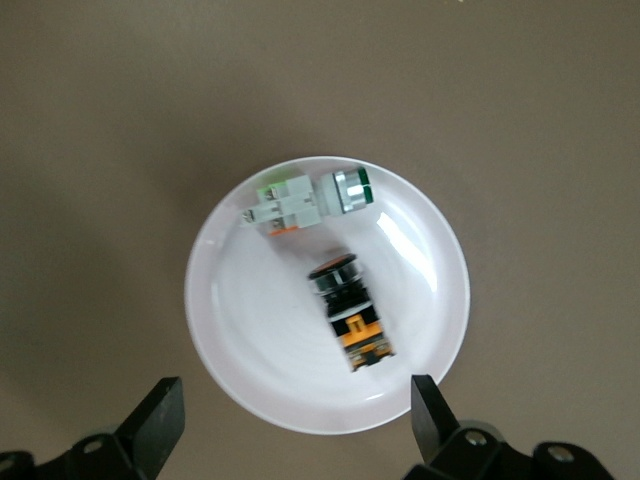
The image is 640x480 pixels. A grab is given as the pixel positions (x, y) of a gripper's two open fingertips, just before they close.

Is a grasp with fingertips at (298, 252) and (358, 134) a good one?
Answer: Yes

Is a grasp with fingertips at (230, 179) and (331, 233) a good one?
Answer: Yes

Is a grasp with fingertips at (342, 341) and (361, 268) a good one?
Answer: No

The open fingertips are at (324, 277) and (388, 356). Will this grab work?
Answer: No

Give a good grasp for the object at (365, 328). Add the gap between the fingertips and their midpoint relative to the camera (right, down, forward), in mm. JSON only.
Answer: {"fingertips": [[317, 321], [387, 289]], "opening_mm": 52, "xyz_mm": [20, 43, 260]}

